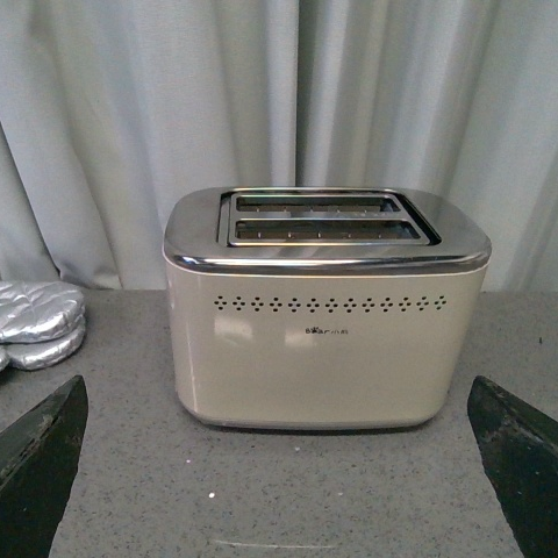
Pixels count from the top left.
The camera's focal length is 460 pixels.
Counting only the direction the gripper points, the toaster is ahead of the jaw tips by 8.2 inches.
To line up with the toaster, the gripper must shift right.
